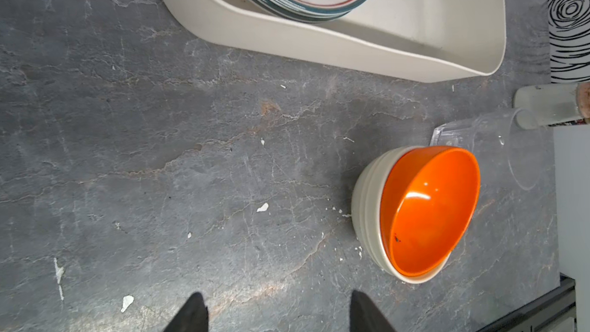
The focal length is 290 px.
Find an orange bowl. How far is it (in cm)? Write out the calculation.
Position in the image: (433, 183)
Endpoints: (413, 276), (440, 146)
Size in the image = √((440 − 413)² + (276 − 146)²) = 133 px
True size ≈ 11.4 cm
Distance = focal length × true size / size in the image = 290 × 11.4 / 133 = 24.9 cm
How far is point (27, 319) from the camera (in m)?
0.174
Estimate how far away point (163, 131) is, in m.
0.216
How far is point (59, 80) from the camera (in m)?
0.187
